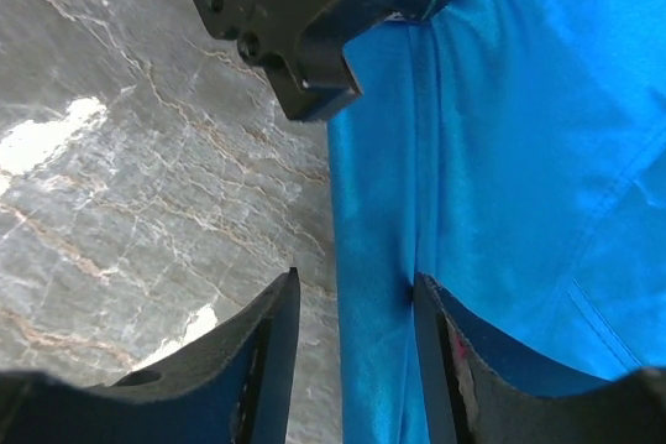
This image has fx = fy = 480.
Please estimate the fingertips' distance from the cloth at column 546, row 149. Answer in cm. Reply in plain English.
Measured at the fingertips, my distance to the cloth at column 546, row 149 is 8.5 cm.
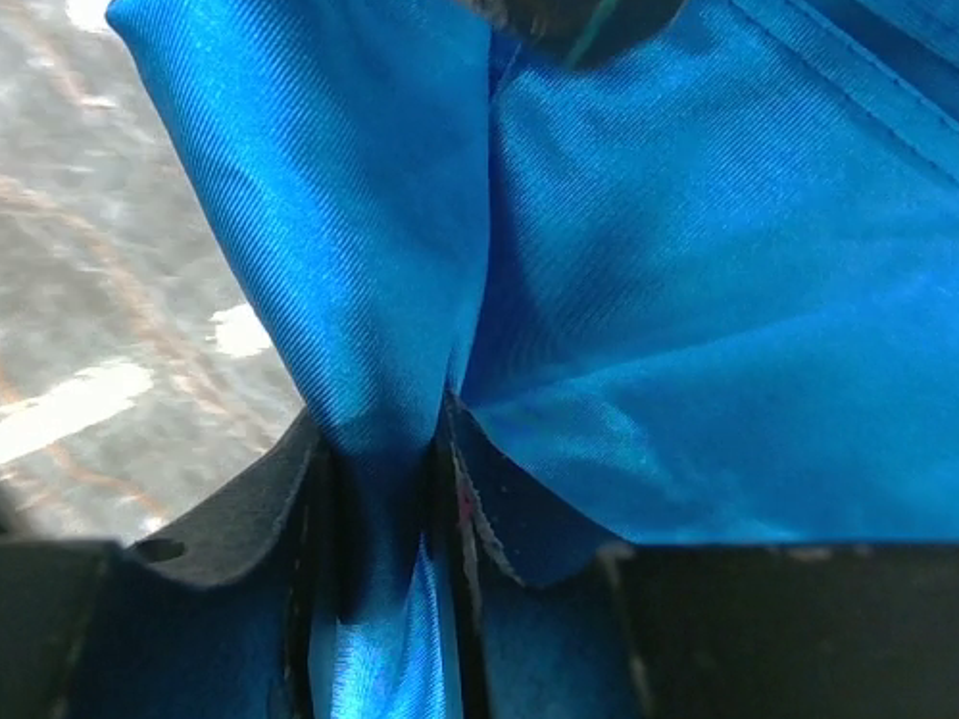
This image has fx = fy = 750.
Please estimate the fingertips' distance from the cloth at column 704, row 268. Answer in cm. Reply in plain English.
Measured at the fingertips, my distance to the cloth at column 704, row 268 is 6.4 cm.
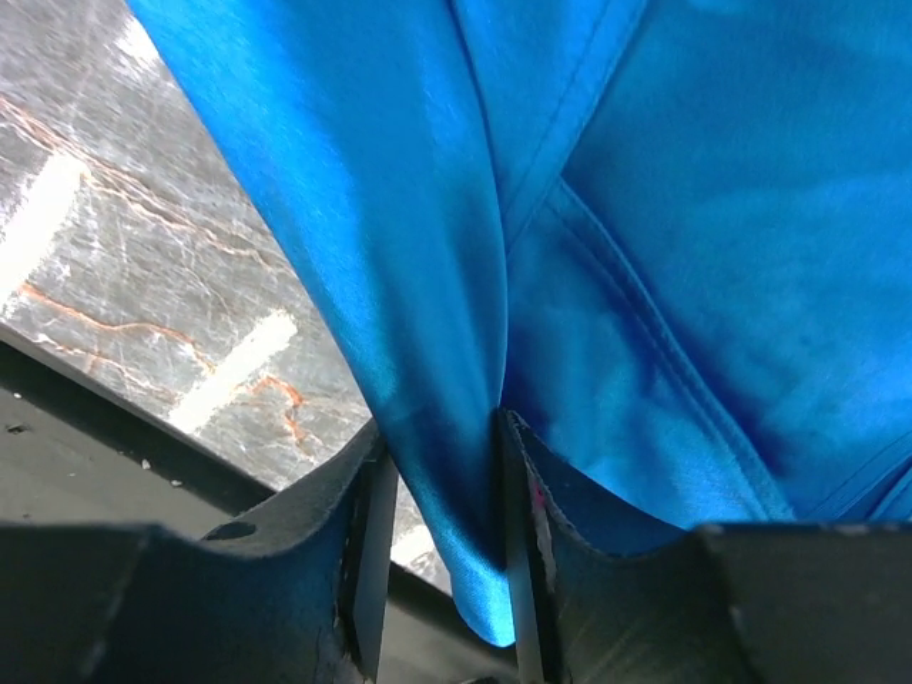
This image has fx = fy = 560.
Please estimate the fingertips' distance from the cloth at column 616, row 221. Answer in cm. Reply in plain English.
Measured at the fingertips, my distance to the cloth at column 616, row 221 is 6.6 cm.
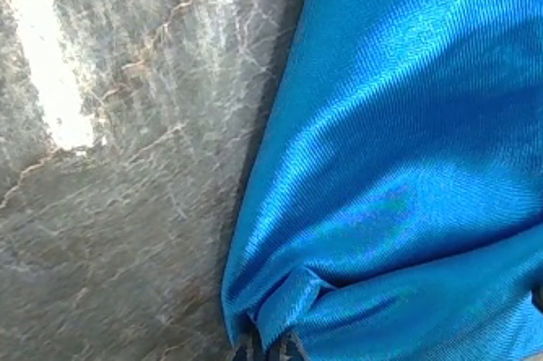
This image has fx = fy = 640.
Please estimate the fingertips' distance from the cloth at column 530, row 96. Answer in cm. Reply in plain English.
Measured at the fingertips, my distance to the cloth at column 530, row 96 is 9.8 cm.
